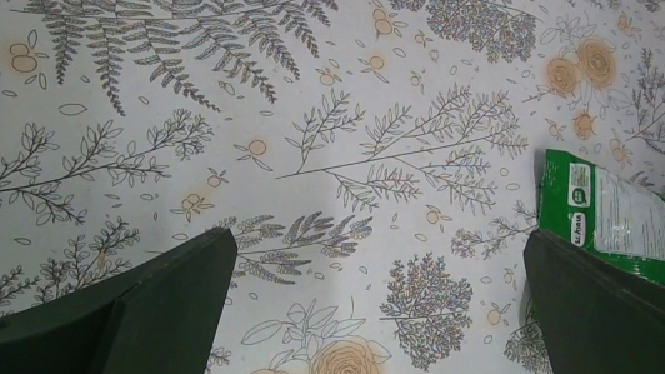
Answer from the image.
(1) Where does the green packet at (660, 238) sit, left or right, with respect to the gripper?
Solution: right
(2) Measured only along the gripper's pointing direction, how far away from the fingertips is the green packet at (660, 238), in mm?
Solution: 89 mm
